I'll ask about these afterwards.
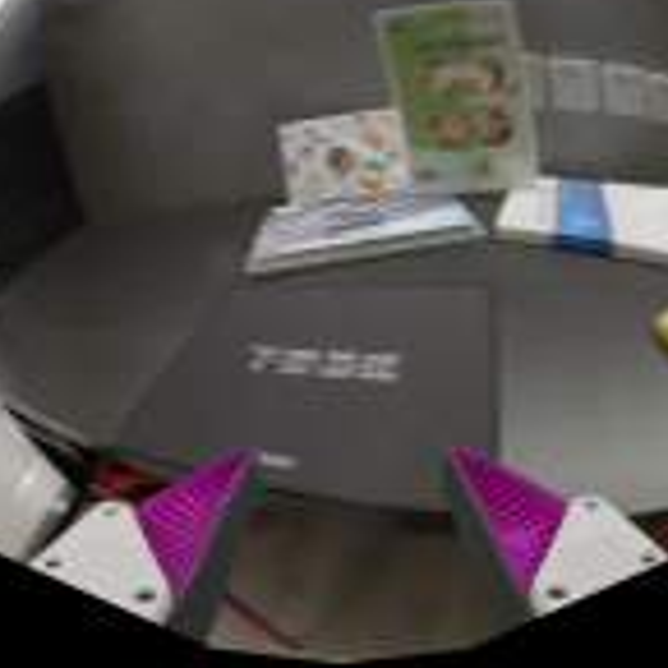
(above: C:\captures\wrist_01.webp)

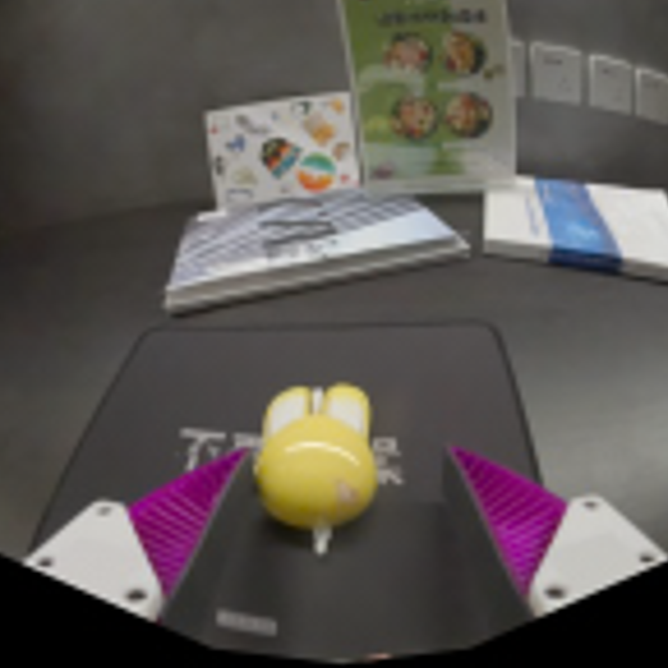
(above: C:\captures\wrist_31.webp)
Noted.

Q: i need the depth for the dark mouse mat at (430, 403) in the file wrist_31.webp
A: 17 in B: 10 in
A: B
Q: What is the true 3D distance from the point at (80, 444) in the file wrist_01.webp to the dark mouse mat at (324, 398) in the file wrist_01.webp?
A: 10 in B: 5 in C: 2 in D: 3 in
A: A
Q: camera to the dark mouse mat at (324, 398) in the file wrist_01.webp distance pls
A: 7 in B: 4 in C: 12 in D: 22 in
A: C
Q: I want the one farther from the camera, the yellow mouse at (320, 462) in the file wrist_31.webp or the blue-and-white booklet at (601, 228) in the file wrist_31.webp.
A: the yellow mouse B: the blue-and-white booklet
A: B
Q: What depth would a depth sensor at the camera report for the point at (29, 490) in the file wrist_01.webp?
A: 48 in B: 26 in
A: A
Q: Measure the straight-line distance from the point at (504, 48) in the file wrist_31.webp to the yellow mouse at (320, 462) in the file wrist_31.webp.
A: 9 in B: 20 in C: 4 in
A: B
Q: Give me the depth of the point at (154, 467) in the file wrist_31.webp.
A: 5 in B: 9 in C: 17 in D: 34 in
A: B
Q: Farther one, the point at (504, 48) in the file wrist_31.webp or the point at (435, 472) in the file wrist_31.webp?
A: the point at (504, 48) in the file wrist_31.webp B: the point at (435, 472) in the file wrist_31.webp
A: A
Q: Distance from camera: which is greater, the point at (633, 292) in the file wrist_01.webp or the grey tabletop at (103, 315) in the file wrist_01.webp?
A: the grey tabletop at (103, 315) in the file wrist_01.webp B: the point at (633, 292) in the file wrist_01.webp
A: A
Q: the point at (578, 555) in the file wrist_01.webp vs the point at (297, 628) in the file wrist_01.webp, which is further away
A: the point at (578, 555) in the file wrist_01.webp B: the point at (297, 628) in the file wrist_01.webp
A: B
